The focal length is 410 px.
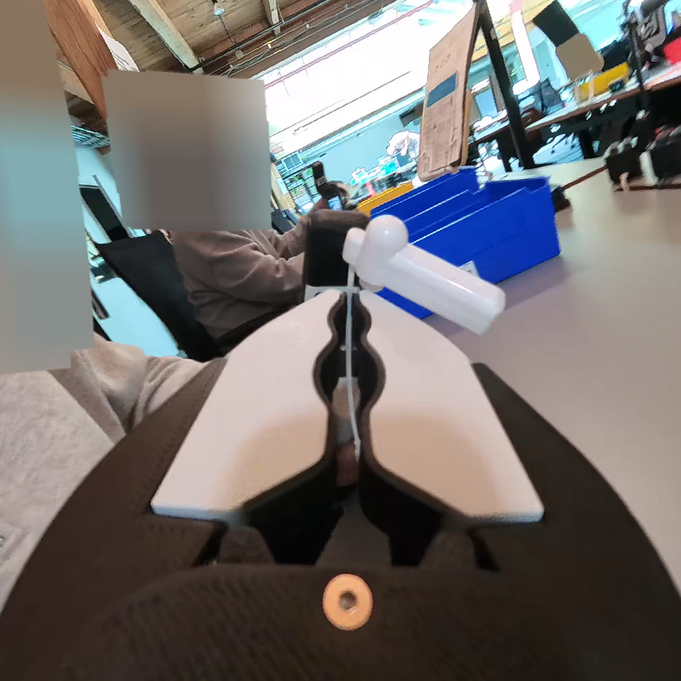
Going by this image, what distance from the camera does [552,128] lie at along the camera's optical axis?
9.049 feet

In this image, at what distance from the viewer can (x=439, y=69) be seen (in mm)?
1312

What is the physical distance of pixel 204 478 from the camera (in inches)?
2.80

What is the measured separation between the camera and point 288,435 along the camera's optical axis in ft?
0.26

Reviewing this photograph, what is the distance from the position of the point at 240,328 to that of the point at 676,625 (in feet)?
3.81

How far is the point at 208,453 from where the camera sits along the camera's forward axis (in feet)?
0.25

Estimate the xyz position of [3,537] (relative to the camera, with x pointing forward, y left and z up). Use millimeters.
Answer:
(221, 173, -100)

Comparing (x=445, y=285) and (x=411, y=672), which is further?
(x=445, y=285)

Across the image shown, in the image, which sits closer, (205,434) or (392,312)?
(205,434)

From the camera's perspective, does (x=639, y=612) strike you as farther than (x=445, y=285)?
No

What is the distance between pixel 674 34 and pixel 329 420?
321.2 cm

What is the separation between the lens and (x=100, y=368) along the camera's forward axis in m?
0.40

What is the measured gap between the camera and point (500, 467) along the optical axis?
7.3 cm

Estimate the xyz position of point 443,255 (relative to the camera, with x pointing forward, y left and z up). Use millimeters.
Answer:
(516, -131, 110)

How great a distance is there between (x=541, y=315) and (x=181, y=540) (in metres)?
0.43

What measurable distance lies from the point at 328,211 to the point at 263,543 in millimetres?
234

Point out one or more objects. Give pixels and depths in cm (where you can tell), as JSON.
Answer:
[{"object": "blue bin", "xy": [486, 231], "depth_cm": 50.6}, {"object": "tag", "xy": [422, 281], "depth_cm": 11.1}, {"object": "cable", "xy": [348, 358]}]

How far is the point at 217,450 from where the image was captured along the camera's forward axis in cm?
7.6
